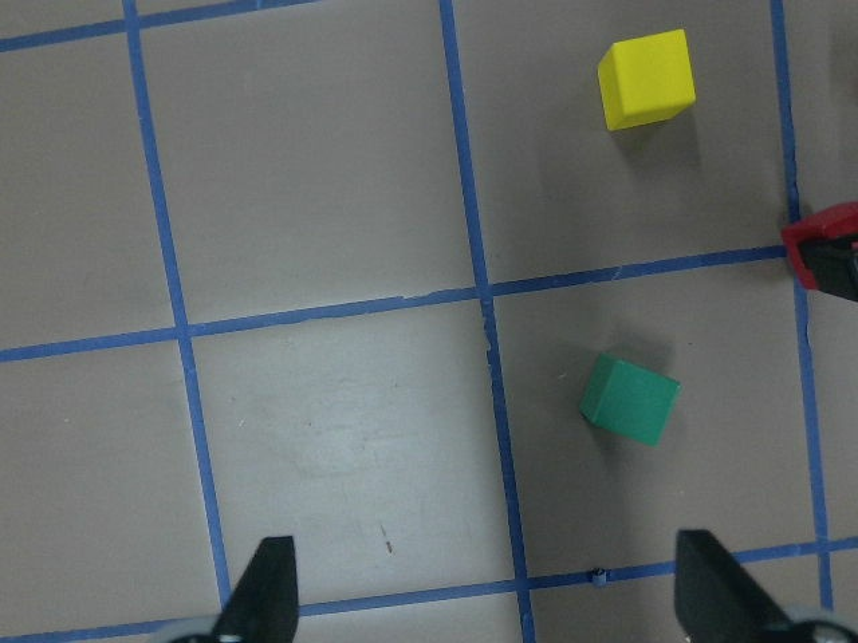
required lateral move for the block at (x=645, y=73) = right
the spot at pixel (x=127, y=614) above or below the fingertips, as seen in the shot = below
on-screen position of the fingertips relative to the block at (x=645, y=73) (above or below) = below
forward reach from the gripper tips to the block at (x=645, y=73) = 28.5 cm
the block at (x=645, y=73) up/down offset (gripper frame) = 19.7 cm up
